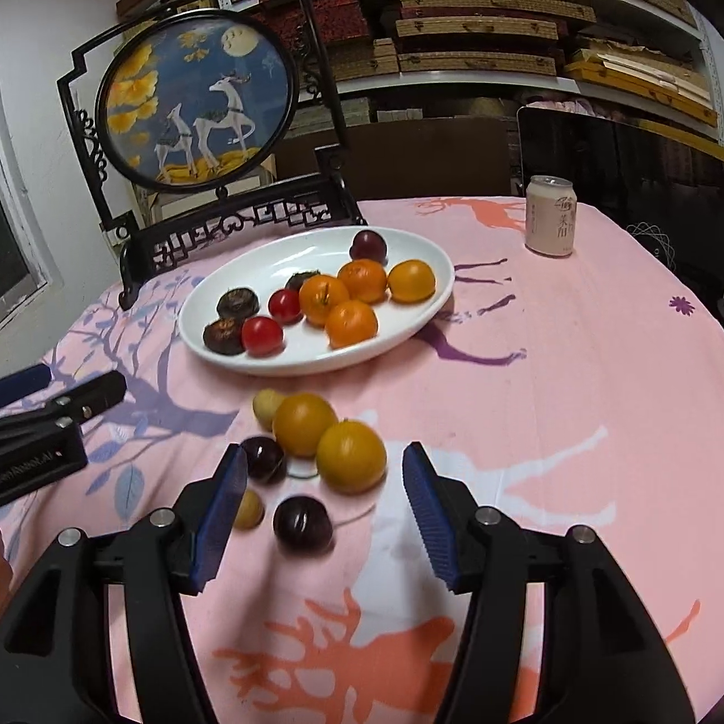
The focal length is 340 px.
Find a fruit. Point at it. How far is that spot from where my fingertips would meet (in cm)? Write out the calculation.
Where the fingertips would meet: pixel (330, 458), depth ≈ 12.9 cm
Fruit: pixel (352, 458), depth ≈ 16.0 cm
Ahead = object depth - fingertip depth = 16.0 - 12.9 = 3.1 cm
Right of the fingertips ≈ 1.1 cm
Down from the fingertips ≈ 0.9 cm
Total distance = √(ahead² + right² + down²) = √(3.1² + 1.1² + 0.9²) = 3.4 cm
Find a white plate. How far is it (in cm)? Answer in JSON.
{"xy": [262, 270], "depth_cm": 39.0}
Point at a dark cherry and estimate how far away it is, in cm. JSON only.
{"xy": [302, 526], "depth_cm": 14.3}
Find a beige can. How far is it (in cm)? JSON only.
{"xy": [549, 194], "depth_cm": 28.6}
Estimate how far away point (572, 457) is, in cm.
15.2
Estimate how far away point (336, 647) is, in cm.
11.0
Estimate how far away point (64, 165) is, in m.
0.89
